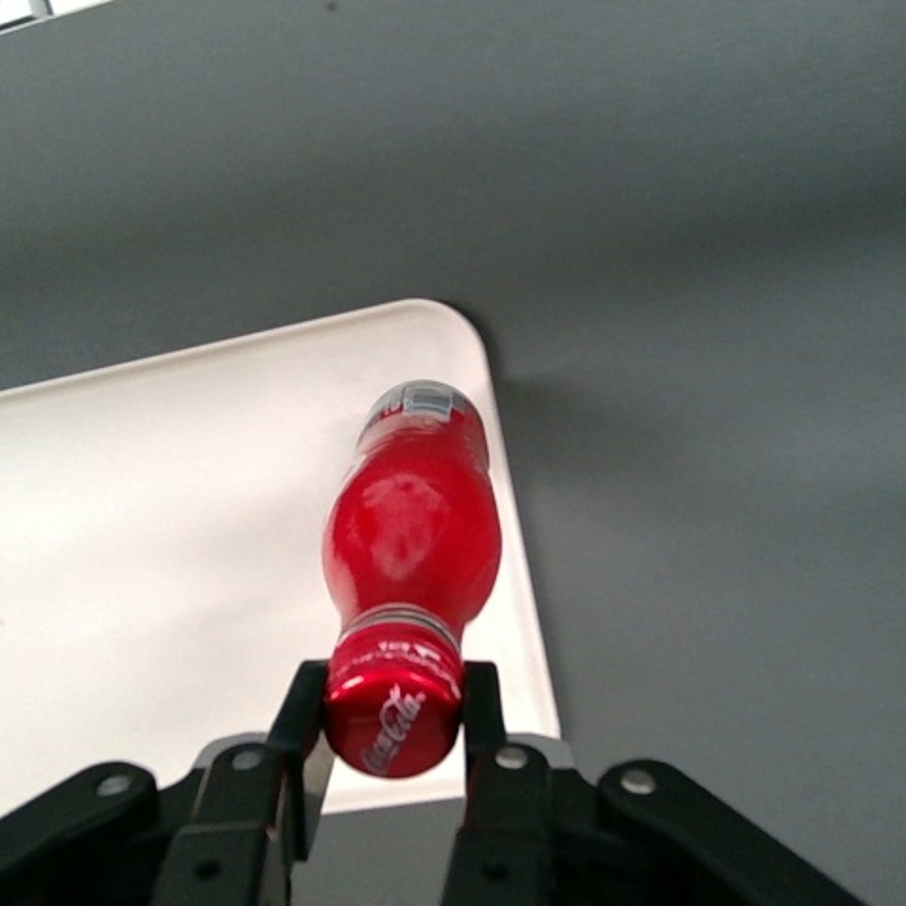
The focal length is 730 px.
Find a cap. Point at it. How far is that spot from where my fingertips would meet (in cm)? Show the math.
Where the fingertips would meet: pixel (387, 703), depth: about 15.5 cm
Cap: pixel (393, 693), depth: about 13.4 cm
Ahead = object depth - fingertip depth = 13.4 - 15.5 = -2.1 cm
Right of the fingertips: about 0.2 cm
Down from the fingertips: about -0.9 cm
Total distance = sqrt(ahead^2 + right^2 + down^2) = sqrt((-2.1)^2 + 0.2^2 + (-0.9)^2) = 2.3 cm
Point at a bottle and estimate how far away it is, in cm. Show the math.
Location: (414, 523)
Edges: (325, 579), (495, 579)
Span in the image = 495 - 325 = 170 px
Physical span: about 4.5 cm
Depth = focal length * physical span / span in the image = 730 * 4.5 / 170 = 19.3 cm
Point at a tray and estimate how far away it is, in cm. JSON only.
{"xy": [87, 548], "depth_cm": 40.7}
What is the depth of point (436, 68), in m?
0.353
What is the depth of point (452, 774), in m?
0.403
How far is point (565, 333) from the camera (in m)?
0.365
